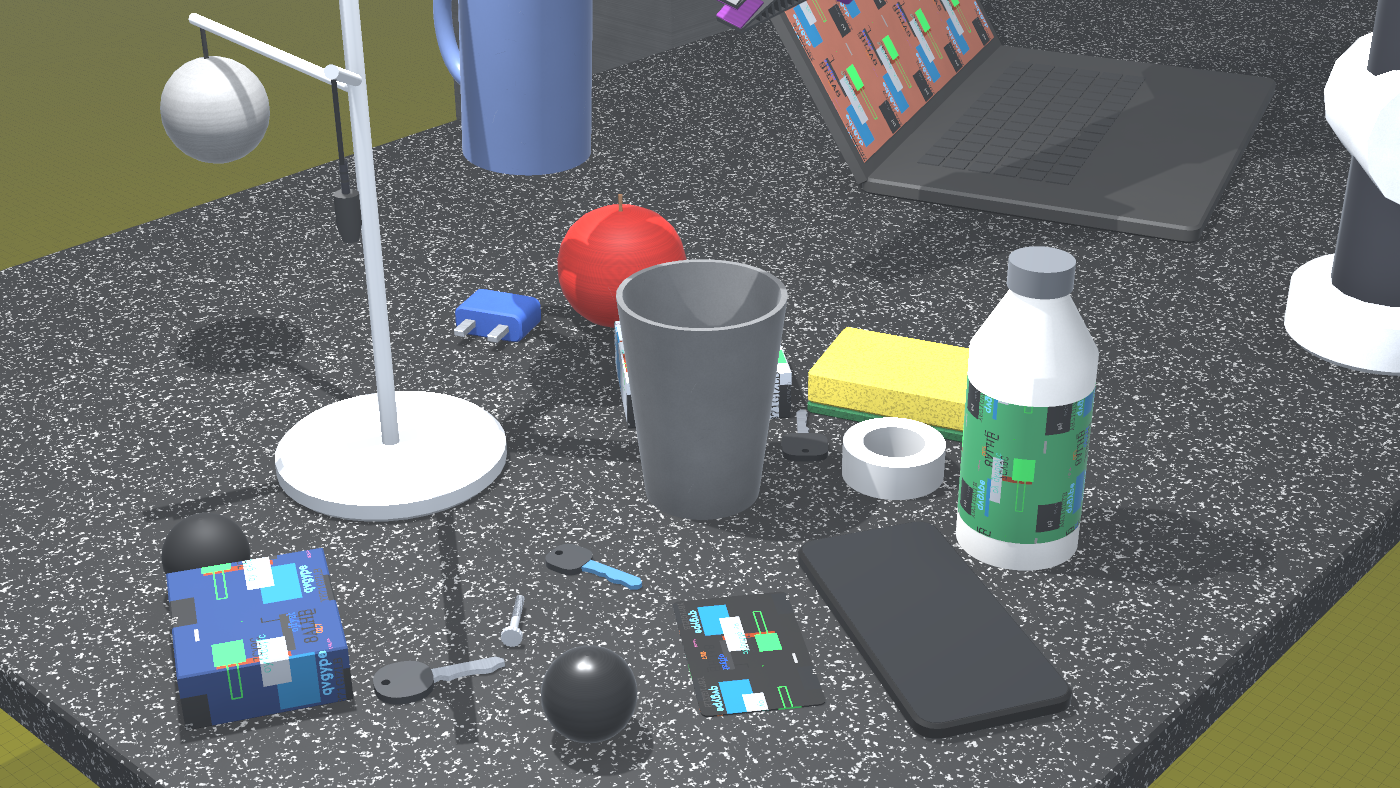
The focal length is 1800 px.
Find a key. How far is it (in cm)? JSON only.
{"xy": [422, 678], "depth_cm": 78.0}
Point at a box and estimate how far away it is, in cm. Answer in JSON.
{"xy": [257, 638], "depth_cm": 76.5}
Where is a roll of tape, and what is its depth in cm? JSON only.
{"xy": [893, 458], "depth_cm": 91.6}
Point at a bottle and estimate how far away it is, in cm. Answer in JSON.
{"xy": [1027, 419], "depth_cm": 82.2}
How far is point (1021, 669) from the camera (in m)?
0.777
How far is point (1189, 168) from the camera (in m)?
1.299
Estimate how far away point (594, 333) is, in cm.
109.0
